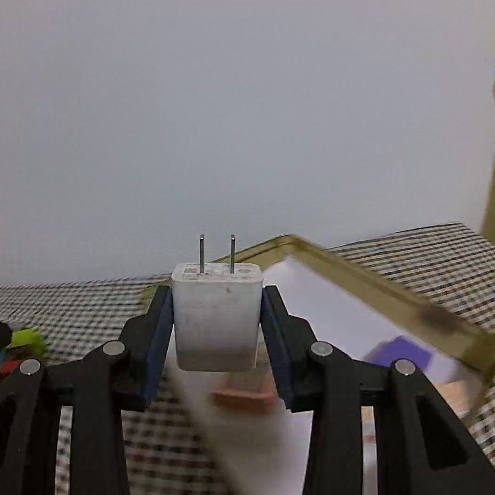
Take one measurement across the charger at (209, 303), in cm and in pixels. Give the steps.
True size ≈ 3.5 cm
Edges: (173, 303), (260, 303)
Size in the image = 260 - 173 = 87 px
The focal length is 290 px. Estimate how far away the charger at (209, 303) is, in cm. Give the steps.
Distance from the camera = focal length · true size / size in the image = 290 · 3.5 / 87 = 11.7 cm
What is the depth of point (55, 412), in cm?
6.1
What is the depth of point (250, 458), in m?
0.14
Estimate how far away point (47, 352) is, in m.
0.27
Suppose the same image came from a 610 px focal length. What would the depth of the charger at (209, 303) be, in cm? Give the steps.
Distance from the camera = focal length · true size / size in the image = 610 · 3.5 / 87 = 24.5 cm
